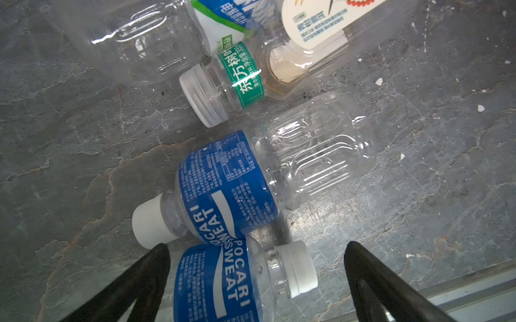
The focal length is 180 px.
Operator: Which of the blue-labelled bottle near (253, 175) or the white cap near (296, 259) survives longer if the picture is cropped downward from its top?
Robot: the white cap
Operator: Were the photo printed and hung upside down on a wall, which of the white cap near (296, 259) or the blue-labelled bottle near (253, 175) would be seen nearer the floor?
Robot: the blue-labelled bottle
